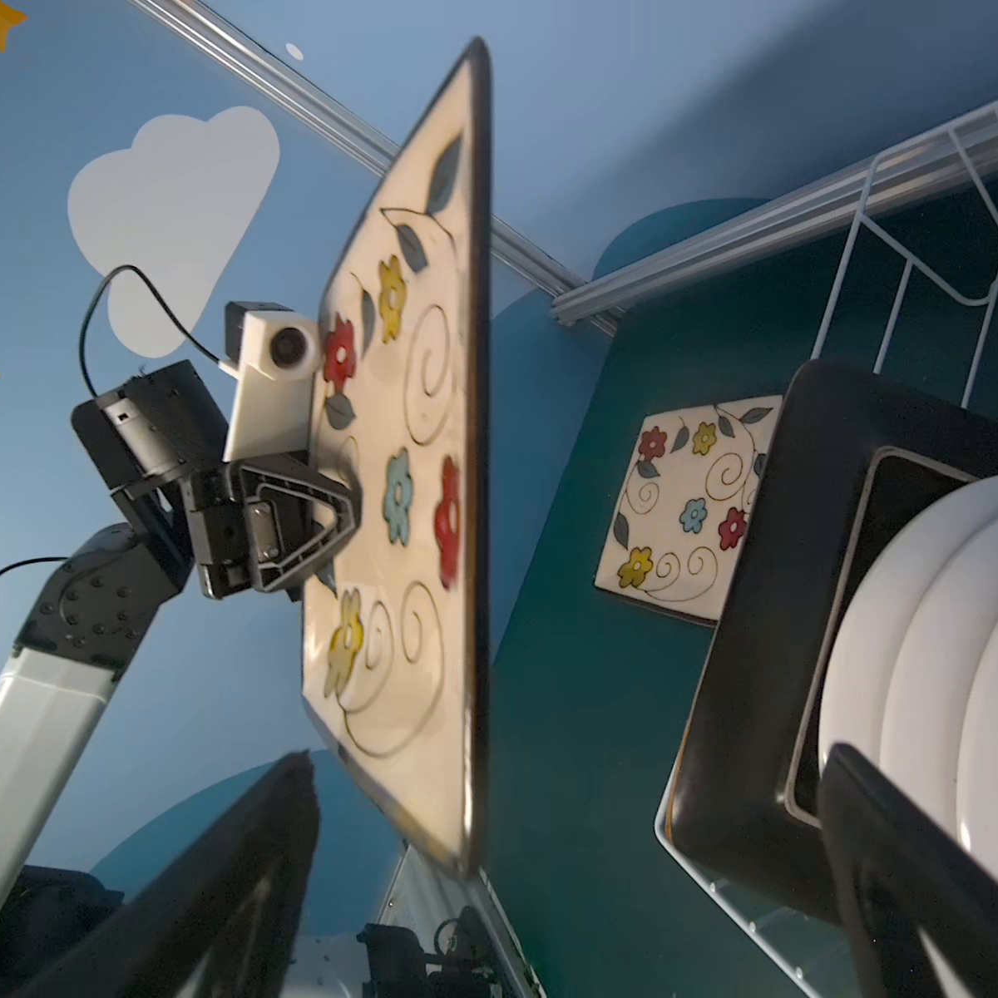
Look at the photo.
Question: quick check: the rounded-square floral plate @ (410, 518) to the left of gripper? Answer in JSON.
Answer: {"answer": true}

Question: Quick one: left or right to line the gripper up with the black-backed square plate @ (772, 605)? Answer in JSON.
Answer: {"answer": "right"}

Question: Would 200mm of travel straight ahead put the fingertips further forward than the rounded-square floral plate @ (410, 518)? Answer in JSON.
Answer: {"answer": true}

